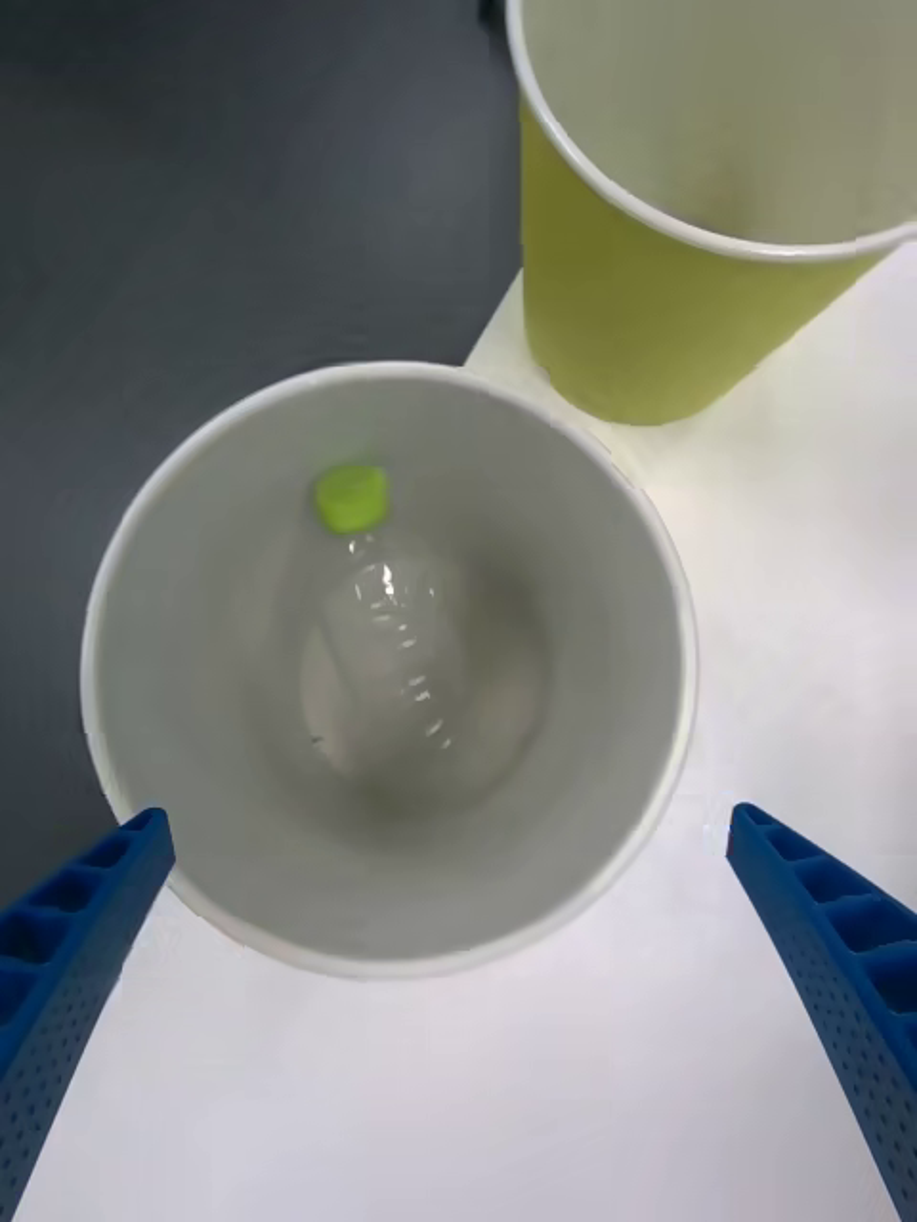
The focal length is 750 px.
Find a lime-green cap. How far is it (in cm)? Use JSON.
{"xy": [339, 499], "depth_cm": 32.1}
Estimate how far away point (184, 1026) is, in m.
0.46
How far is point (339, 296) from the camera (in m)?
0.59
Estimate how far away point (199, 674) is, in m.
0.33
